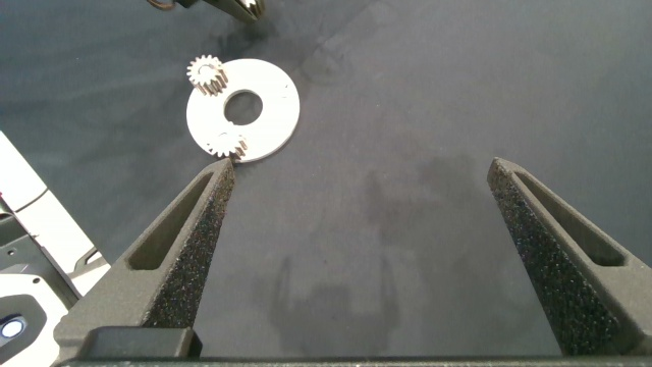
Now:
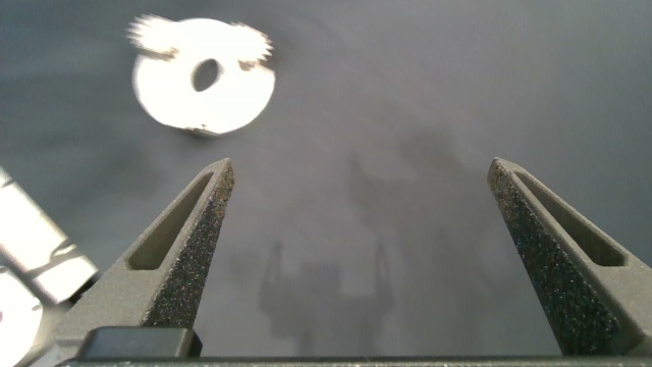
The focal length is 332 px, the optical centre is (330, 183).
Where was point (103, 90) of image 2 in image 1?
[156, 118]
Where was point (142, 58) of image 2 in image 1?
[192, 92]
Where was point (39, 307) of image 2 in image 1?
hidden
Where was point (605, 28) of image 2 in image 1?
[634, 82]
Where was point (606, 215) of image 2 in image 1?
hidden
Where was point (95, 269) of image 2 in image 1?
hidden
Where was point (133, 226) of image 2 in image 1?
hidden
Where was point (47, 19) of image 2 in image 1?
[116, 54]
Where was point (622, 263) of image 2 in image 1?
on the gripper
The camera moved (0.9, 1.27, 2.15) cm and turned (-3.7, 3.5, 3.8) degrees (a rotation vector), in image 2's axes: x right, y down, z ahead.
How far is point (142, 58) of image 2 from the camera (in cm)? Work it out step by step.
Same point in image 1: (192, 92)
Lens distortion: small
Without the rotation = (192, 92) rotated by (3.7, -3.5, -3.8) degrees = (158, 76)
Shift in y = 76 - 58 = 18 px
Pixels from centre = 76 - 183 = -107 px
Depth = (focal length * move down - pixels from centre * move ahead) / shift = (332 * 1.27 - (-107) * 2.15) / 18 = (421.64 - (-230.05)) / 18 = 651.69 / 18 = 36.2 cm
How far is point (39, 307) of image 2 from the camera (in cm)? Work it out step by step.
Same point in image 1: hidden, so can't triangulate
Estimated depth ≈ 36.9 cm
